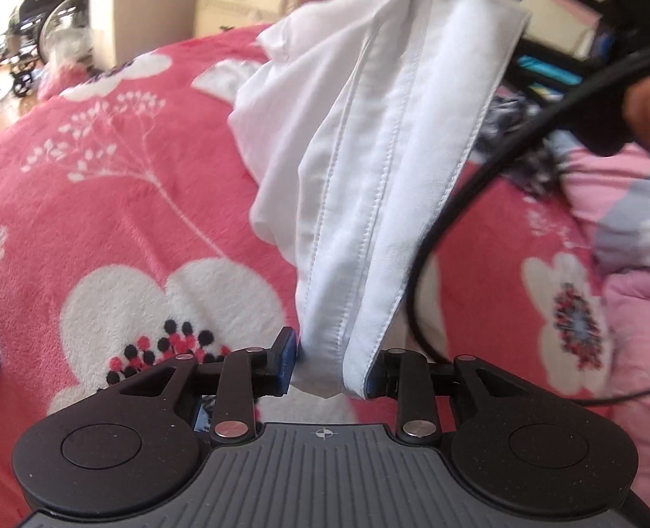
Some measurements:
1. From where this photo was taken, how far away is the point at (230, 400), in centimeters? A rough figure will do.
7
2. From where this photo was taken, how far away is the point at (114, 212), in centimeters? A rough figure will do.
23
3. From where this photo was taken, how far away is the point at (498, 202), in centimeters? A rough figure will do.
40
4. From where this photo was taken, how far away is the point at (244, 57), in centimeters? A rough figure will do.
44
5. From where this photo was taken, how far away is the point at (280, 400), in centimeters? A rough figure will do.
20
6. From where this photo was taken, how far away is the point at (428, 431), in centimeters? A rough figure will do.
6
